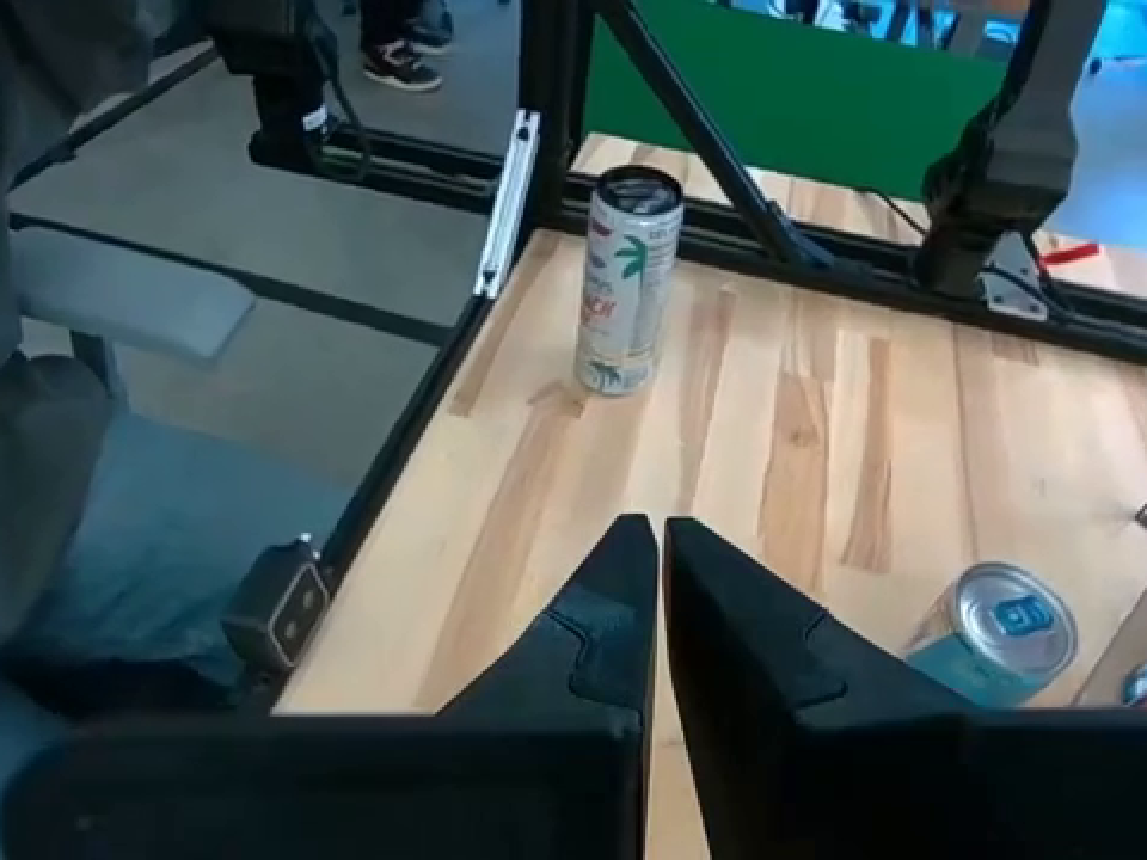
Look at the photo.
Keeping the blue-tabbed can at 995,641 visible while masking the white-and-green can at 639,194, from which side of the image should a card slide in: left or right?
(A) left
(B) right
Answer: (A) left
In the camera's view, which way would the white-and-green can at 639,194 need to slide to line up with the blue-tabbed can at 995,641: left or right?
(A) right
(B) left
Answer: (A) right
